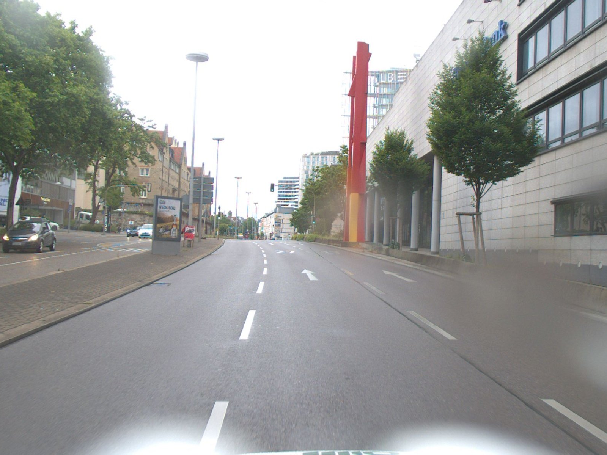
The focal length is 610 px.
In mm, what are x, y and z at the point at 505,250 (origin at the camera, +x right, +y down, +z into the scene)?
(9952, 1079, 29988)

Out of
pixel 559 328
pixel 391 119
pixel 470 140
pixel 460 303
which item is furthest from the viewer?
pixel 391 119

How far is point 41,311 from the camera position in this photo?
1018 cm

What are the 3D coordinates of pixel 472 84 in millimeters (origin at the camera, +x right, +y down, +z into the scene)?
(5832, -4706, 21011)

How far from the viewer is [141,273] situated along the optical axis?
18196 millimetres

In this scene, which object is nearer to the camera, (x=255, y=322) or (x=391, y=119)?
(x=255, y=322)

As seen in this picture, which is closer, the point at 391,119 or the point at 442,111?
the point at 442,111

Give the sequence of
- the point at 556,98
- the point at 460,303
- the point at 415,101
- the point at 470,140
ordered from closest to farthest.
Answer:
the point at 460,303
the point at 470,140
the point at 556,98
the point at 415,101

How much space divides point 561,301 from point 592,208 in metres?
15.7

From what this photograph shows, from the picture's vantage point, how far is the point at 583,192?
22.3 metres

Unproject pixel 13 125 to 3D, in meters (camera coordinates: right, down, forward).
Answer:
(-15.78, -5.29, 33.68)

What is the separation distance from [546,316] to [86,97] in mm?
36064

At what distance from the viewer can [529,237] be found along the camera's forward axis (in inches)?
1071

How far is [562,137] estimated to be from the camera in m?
24.7

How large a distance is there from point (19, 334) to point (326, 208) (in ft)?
232

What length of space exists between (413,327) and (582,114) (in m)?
17.1

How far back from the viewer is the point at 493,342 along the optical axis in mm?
8430

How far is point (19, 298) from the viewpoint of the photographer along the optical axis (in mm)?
11343

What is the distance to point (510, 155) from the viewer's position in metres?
20.9

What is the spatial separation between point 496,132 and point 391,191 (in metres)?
14.5

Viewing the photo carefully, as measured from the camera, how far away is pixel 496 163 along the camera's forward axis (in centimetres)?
2070

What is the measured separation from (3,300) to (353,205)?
40553 millimetres
